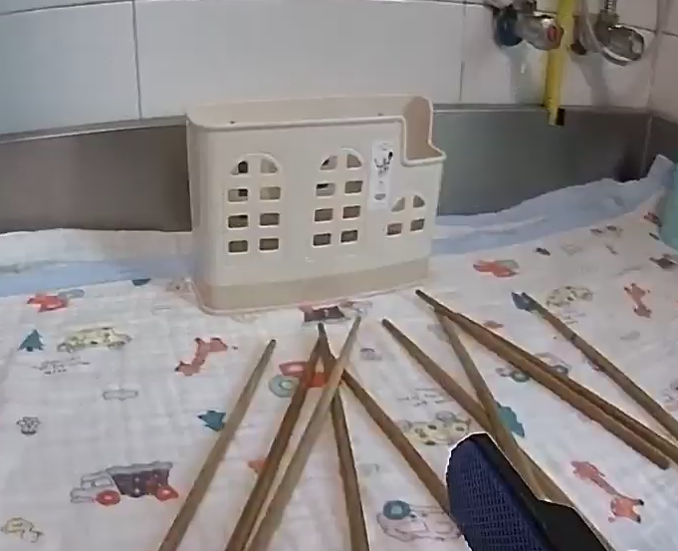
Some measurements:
Input: Under 26 cm from the camera, the spot at pixel column 357, row 153?
Output: no
Input: Let me know how far beyond the spot at pixel column 474, row 484 the spot at pixel column 184, row 199 sits along the viewing direction. Measure in cm.
Output: 42.1 cm
Input: What's the 3D distance the spot at pixel column 357, row 153 to the spot at pixel column 642, row 212 (cm)?
Output: 45.5 cm
Input: Please tell me the depth of the spot at pixel column 519, row 290 as seen from the camera. Measure in cm.
Output: 50.8 cm
Input: What's the camera's distance to the spot at pixel column 642, row 212 (cm)?
Output: 69.2 cm
Input: what is distance of the spot at pixel column 338, row 337 to the camera
Measure in cm.
Output: 42.7 cm
Input: Where along the depth axis is the spot at pixel column 127, row 211, counting from the camera (cm)?
Output: 51.1 cm
Input: Measure how far the spot at pixel column 474, row 484 and the spot at pixel column 519, row 290 are from each other. Measure in cm.
Output: 42.3 cm
